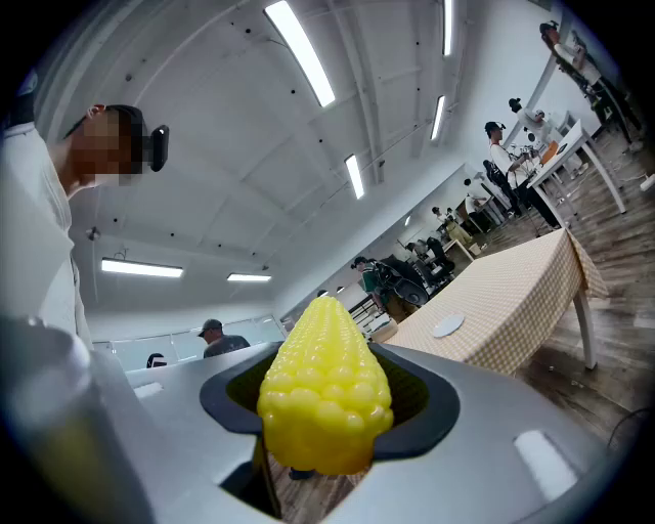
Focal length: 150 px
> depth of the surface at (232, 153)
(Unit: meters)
1.839
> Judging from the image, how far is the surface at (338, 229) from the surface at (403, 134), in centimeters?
319.8
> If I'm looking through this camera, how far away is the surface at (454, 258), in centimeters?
347.9
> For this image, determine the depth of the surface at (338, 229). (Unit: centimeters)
461.9
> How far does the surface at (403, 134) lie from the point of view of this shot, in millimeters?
2967
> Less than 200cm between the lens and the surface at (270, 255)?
No.
